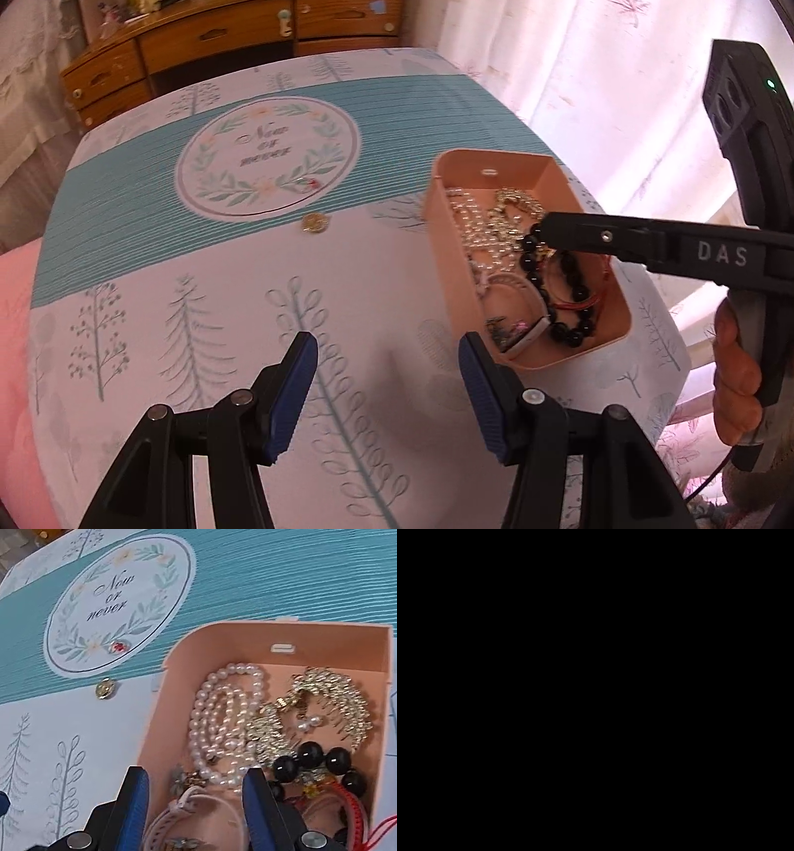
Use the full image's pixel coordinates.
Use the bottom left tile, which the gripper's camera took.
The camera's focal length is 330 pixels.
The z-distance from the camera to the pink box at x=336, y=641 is 17.9 centimetres.
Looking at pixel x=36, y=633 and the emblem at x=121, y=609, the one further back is pixel x=36, y=633.
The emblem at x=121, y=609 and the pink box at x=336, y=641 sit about 22.8 centimetres from each other.
